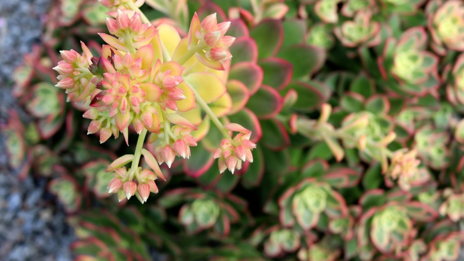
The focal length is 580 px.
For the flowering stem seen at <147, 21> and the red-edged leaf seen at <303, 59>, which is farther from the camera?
the red-edged leaf
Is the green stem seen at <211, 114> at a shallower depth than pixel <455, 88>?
yes
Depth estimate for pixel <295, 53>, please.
~0.436 m
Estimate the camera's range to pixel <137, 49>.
~0.290 m
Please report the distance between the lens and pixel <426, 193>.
~0.485 m
